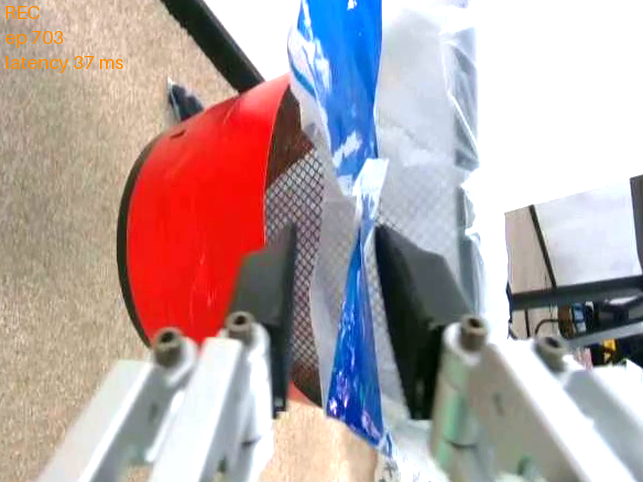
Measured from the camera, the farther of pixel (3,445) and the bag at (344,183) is pixel (3,445).
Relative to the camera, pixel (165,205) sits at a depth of 248 mm.
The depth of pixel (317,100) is 128 mm.
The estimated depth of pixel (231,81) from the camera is 568 mm.
